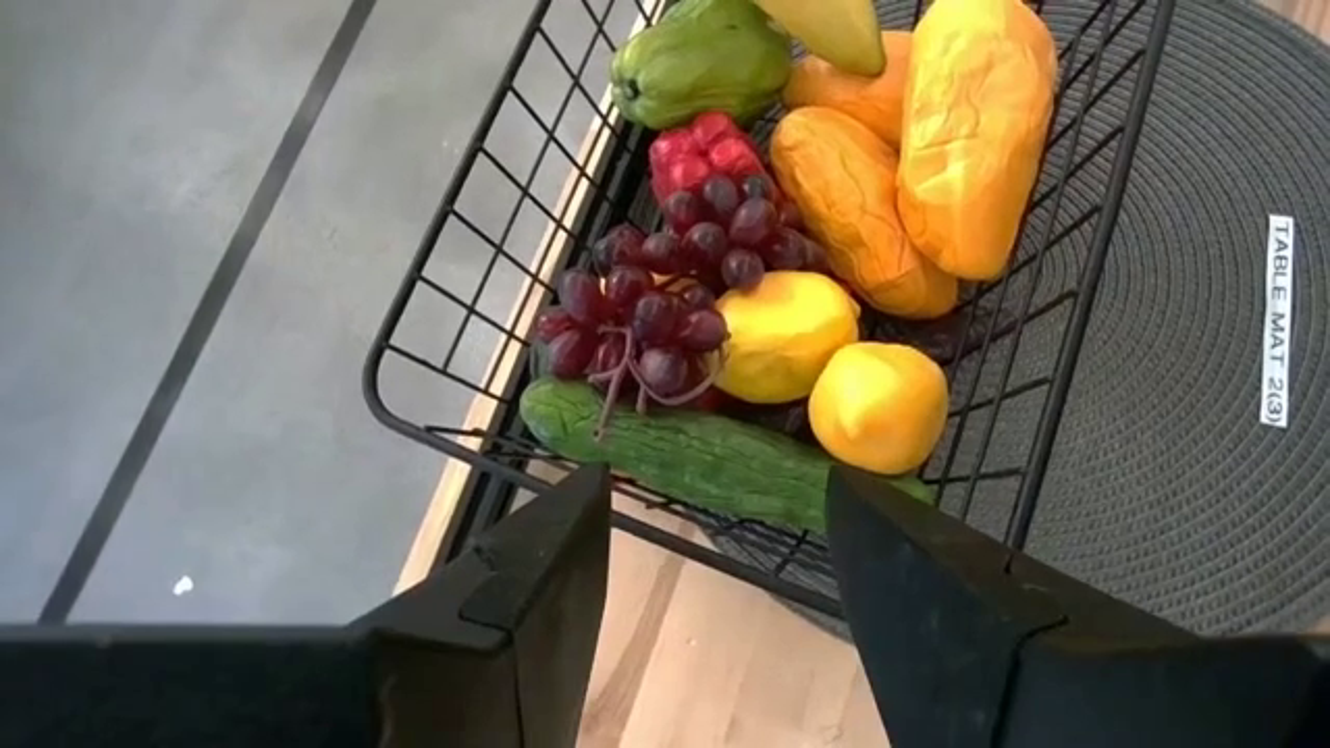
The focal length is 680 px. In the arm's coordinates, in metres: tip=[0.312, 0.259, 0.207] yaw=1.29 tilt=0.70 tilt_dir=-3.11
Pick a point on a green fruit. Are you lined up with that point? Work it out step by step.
Green fruit: pixel (703, 63)
Going straight down, the gripper lands at: (814, 558)
Error right in the picture: about -0.029 m
Error up in the picture: about 0.214 m
Picture right, in the arm's axes = (cos(yaw), sin(yaw)) = (cos(1.29), sin(1.29)) = (0.277, 0.961)
Picture up, in the arm's axes = (-sin(yaw), cos(yaw)) = (-0.961, 0.277)
Move = error right * picture right + error up * picture up = -0.029 * (0.277, 0.961) + 0.214 * (-0.961, 0.277) = (-0.214, 0.031) m
New position = tip + move = (0.312, 0.259) + (-0.214, 0.031) = (0.098, 0.290) m
Distance to move = sqrt((-0.214)^2 + 0.031^2) = 0.216 m
Lined up (within 0.02 m)? 0.216 >= 0.02, so no
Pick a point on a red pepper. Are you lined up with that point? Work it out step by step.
Red pepper: pixel (703, 148)
Going straight down, the gripper lands at: (814, 558)
Error right in the picture: about -0.032 m
Error up in the picture: about 0.177 m
Picture right, in the arm's axes = (cos(yaw), sin(yaw)) = (cos(1.29), sin(1.29)) = (0.277, 0.961)
Picture up, in the arm's axes = (-sin(yaw), cos(yaw)) = (-0.961, 0.277)
Move = error right * picture right + error up * picture up = -0.032 * (0.277, 0.961) + 0.177 * (-0.961, 0.277) = (-0.179, 0.018) m
New position = tip + move = (0.312, 0.259) + (-0.179, 0.018) = (0.133, 0.277) m
Distance to move = sqrt((-0.179)^2 + 0.018^2) = 0.180 m
Lined up (within 0.02 m)? 0.180 >= 0.02, so no
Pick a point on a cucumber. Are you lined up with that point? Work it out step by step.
Cucumber: pixel (728, 466)
Going straight down, the gripper lands at: (814, 558)
Error right in the picture: about -0.027 m
Error up in the picture: about 0.033 m
Picture right, in the arm's axes = (cos(yaw), sin(yaw)) = (cos(1.29), sin(1.29)) = (0.277, 0.961)
Picture up, in the arm's axes = (-sin(yaw), cos(yaw)) = (-0.961, 0.277)
Move = error right * picture right + error up * picture up = -0.027 * (0.277, 0.961) + 0.033 * (-0.961, 0.277) = (-0.039, -0.017) m
New position = tip + move = (0.312, 0.259) + (-0.039, -0.017) = (0.273, 0.242) m
Distance to move = sqrt((-0.039)^2 + (-0.017)^2) = 0.043 m
Lined up (within 0.02 m)? 0.043 >= 0.02, so no
